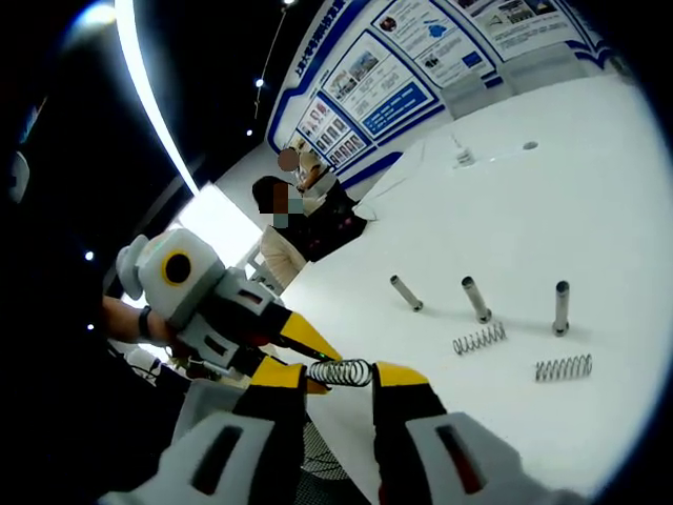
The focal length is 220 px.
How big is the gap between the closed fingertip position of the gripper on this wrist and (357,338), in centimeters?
19.1

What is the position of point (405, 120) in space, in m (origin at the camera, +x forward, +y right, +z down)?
(2.089, 0.741, -1.604)

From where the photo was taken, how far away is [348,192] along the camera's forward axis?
406.0cm

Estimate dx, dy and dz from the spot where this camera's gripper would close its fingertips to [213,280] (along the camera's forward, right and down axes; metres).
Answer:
(0.041, -0.112, -0.045)

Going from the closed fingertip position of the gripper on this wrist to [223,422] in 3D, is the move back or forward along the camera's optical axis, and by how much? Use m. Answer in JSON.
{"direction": "back", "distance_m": 0.077}

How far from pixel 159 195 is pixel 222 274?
427.4cm

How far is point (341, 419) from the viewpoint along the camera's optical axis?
0.695 feet

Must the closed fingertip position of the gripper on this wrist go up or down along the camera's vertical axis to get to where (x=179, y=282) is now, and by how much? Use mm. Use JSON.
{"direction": "up", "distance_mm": 45}

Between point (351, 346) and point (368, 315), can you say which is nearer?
point (351, 346)

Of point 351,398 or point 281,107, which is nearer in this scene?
point 351,398

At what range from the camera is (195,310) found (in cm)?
15.4

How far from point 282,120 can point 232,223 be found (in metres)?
2.233

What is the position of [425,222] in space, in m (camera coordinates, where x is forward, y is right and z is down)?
(0.403, 0.164, -0.074)

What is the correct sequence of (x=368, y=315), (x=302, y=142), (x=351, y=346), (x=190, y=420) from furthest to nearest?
(x=302, y=142) → (x=368, y=315) → (x=351, y=346) → (x=190, y=420)

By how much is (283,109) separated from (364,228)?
3.645 metres

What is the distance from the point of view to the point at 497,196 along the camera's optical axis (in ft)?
0.925

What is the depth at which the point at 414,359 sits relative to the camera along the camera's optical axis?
0.698ft

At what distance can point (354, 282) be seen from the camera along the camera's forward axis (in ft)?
1.437

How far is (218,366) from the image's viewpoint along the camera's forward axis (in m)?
0.126

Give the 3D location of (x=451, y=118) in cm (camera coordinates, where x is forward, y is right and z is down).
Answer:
(170.8, 113.4, -145.3)

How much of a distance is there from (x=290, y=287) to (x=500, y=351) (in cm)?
66.9

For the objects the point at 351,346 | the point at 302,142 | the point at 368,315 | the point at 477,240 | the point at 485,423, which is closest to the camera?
the point at 485,423

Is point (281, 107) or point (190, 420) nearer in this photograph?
point (190, 420)

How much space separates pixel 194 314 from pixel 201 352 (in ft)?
0.121

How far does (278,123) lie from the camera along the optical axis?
11.436 ft

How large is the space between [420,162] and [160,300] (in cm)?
81.1

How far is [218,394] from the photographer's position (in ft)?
0.768
